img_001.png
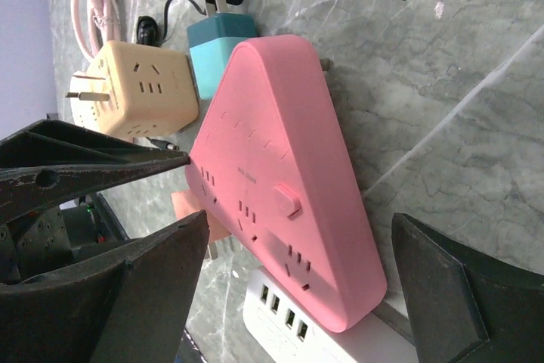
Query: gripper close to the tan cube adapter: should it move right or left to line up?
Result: Left.
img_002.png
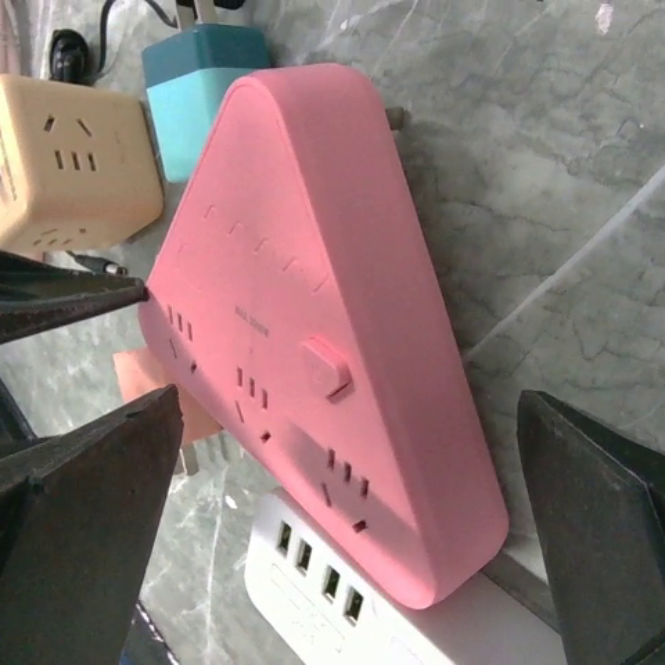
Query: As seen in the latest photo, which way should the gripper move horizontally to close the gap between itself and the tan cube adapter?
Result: Left.
